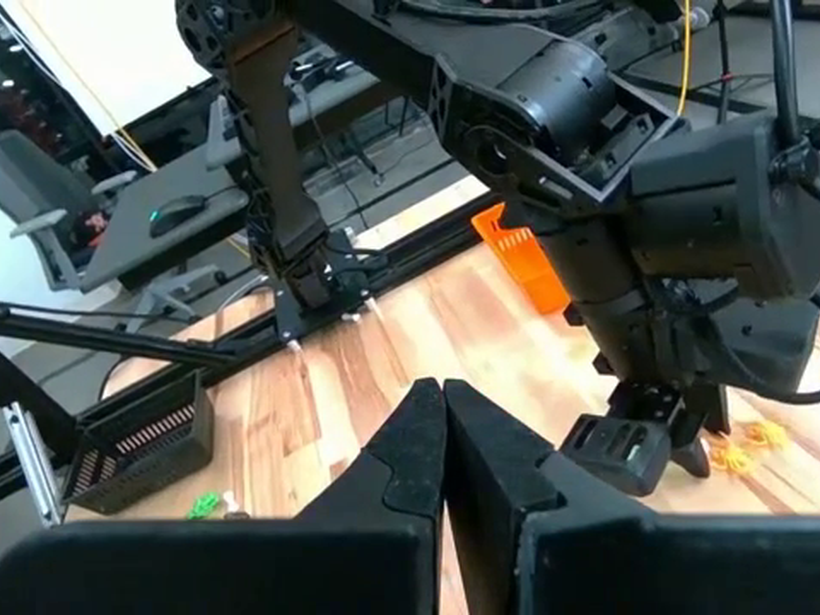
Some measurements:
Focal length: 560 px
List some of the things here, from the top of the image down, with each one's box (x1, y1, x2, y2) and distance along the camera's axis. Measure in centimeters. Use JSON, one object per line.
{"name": "gray desk", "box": [80, 145, 248, 292], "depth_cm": 105.5}
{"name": "black computer mouse", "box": [149, 196, 208, 239], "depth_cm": 103.0}
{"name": "black plastic basket", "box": [63, 376, 214, 514], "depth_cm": 63.6}
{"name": "yellow object", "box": [745, 420, 789, 449], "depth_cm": 36.2}
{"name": "green plastic object", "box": [188, 492, 222, 519], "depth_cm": 53.3}

